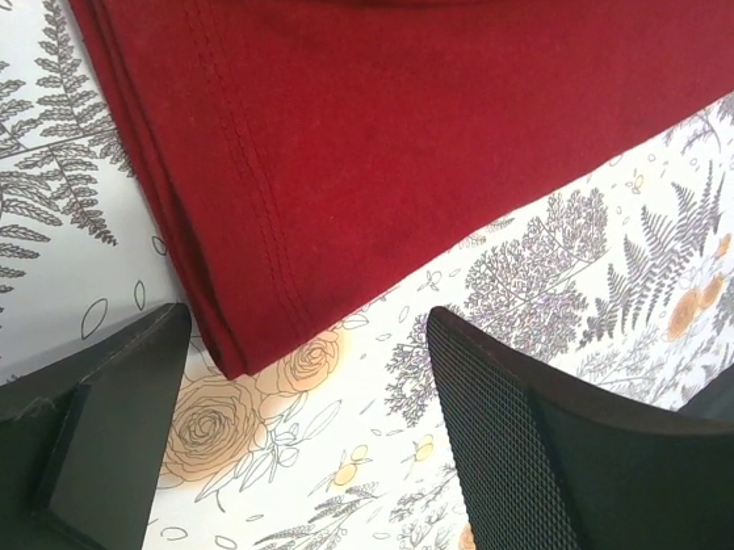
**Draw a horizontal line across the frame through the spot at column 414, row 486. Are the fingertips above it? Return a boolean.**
True.

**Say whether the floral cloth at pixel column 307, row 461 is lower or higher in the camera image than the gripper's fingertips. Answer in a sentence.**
The floral cloth at pixel column 307, row 461 is lower in the camera image.

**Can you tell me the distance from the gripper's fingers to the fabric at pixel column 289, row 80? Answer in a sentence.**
Distance from the claw tips to the fabric at pixel column 289, row 80 is estimated at 0.067 m.

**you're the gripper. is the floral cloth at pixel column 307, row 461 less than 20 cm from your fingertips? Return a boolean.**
true

